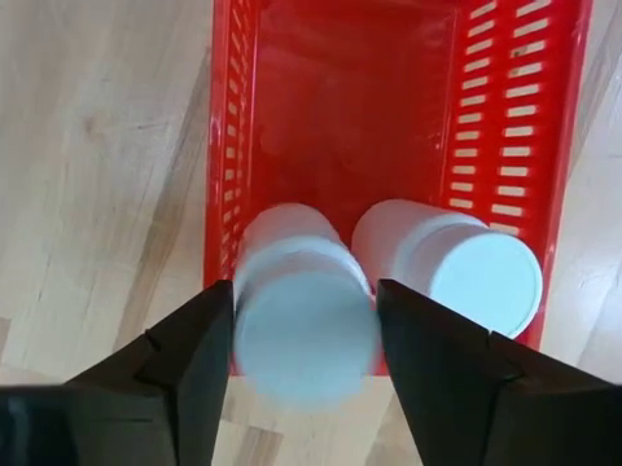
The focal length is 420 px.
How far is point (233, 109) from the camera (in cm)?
13.7
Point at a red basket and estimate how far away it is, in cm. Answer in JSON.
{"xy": [388, 99], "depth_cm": 17.8}
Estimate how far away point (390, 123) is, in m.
0.180
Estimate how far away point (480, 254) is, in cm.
11.7
